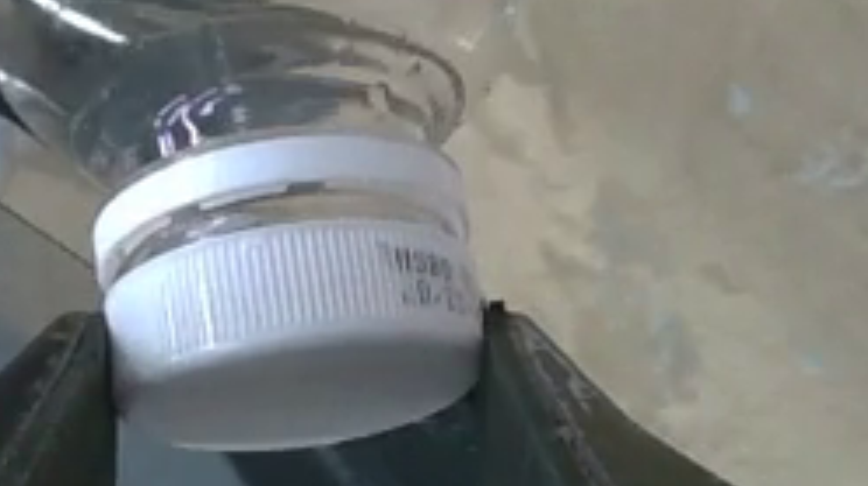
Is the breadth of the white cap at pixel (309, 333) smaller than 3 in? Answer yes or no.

Yes

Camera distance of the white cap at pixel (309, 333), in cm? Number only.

13.2

